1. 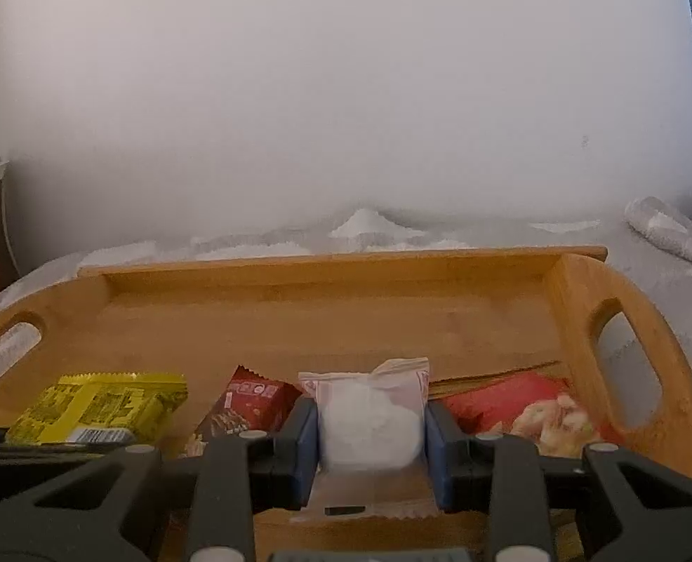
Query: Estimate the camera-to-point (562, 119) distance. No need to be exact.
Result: approximately 0.45 metres
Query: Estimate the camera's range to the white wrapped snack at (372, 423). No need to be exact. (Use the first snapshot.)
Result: approximately 0.13 metres
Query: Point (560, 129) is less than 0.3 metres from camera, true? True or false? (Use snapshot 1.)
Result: false
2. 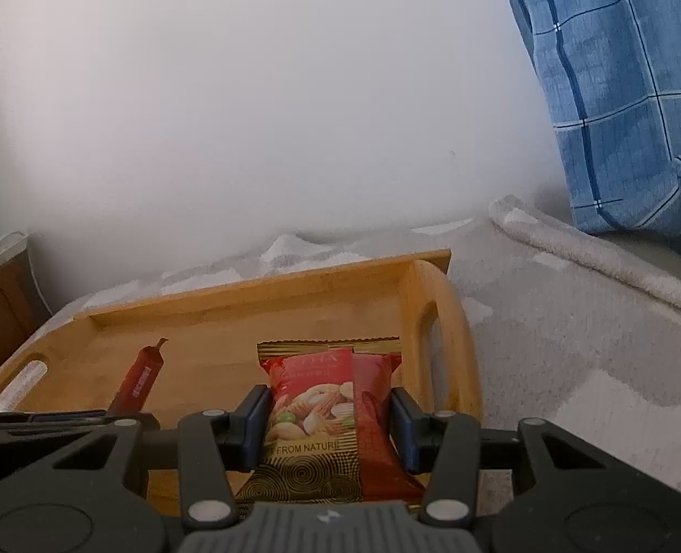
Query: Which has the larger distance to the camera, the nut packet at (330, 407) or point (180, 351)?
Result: point (180, 351)
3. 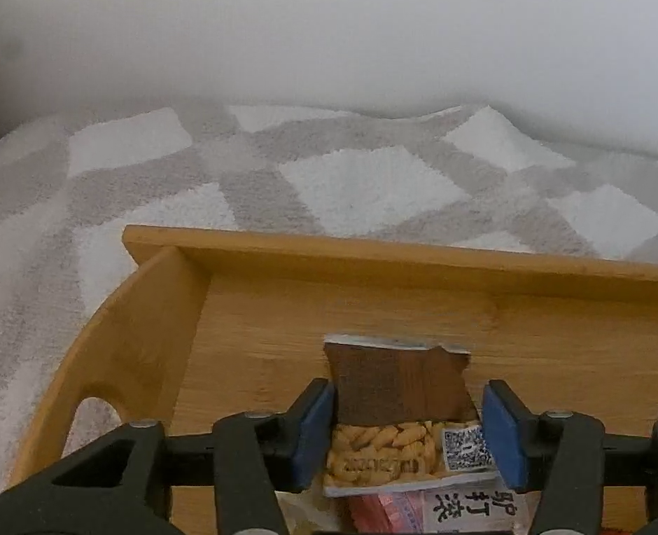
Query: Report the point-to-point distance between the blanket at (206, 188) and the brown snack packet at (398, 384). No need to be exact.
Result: approximately 0.19 metres
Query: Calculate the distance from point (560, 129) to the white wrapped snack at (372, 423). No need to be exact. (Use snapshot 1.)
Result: approximately 0.43 metres
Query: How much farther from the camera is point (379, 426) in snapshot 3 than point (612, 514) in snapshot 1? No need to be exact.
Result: 0.08 metres
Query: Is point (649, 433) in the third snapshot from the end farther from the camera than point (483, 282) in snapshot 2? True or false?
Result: false
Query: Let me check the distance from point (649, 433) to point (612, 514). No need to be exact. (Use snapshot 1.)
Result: approximately 0.11 metres
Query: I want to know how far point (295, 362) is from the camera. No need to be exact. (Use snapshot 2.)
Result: approximately 0.14 metres
